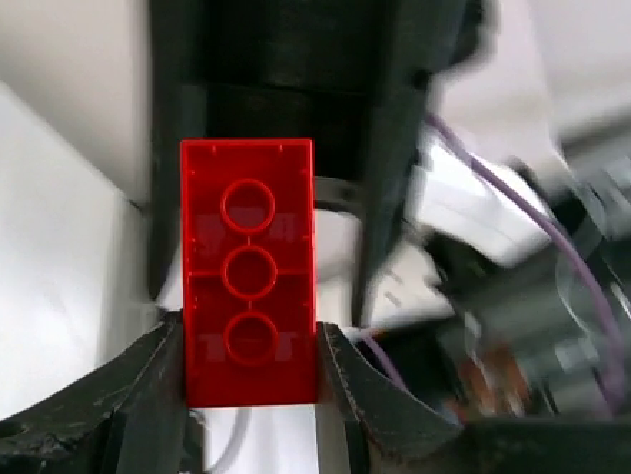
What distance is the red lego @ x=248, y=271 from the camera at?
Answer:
about 13.3 cm
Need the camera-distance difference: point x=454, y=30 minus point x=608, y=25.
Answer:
about -55.9 cm
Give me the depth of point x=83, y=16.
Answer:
about 62.7 cm
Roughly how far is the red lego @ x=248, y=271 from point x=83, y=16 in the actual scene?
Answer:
about 60.8 cm
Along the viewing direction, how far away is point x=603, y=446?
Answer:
about 3.3 cm
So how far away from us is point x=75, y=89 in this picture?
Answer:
about 68.7 cm
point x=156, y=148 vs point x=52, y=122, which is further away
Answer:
point x=52, y=122
